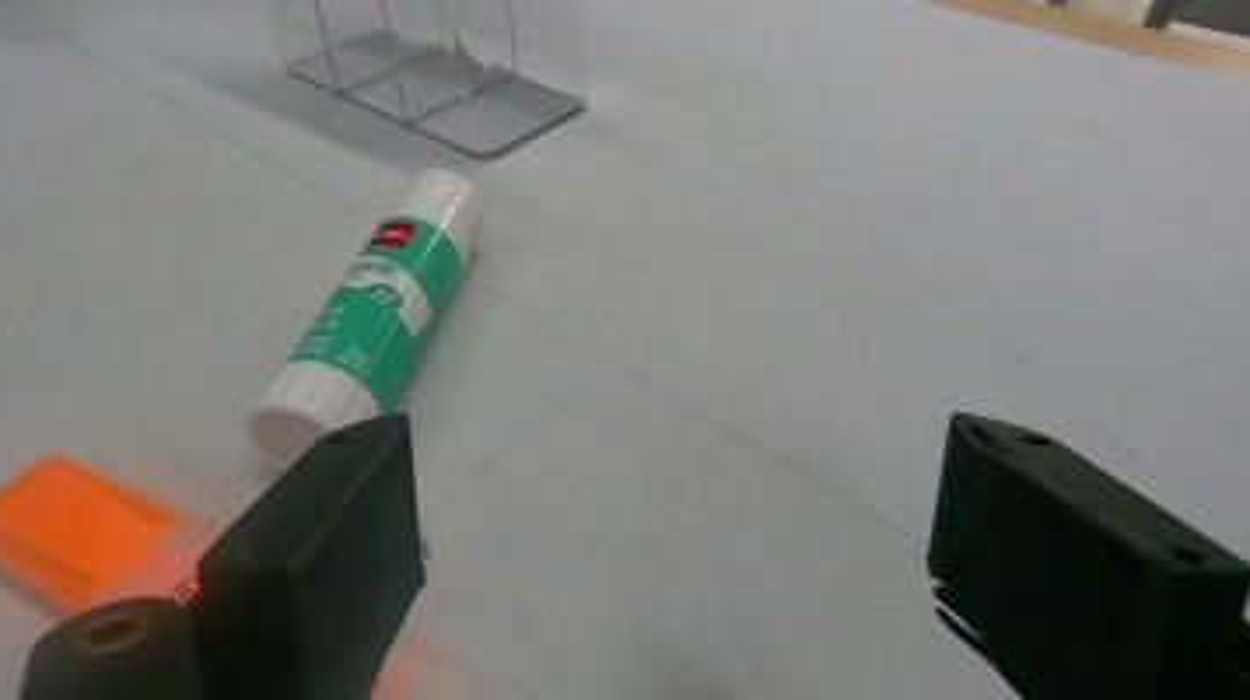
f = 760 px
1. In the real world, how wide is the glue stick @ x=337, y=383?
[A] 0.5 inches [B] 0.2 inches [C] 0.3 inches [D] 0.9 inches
[D]
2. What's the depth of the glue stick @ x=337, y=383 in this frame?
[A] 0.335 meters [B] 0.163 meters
[B]
